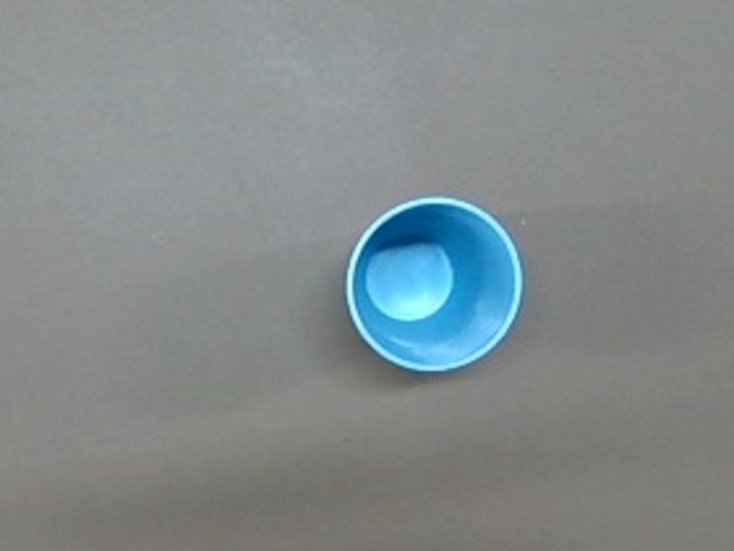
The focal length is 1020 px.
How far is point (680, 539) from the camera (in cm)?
58.5
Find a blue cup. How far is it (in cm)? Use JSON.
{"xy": [432, 267], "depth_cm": 56.6}
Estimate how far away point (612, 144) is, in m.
0.555
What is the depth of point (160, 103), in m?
0.557
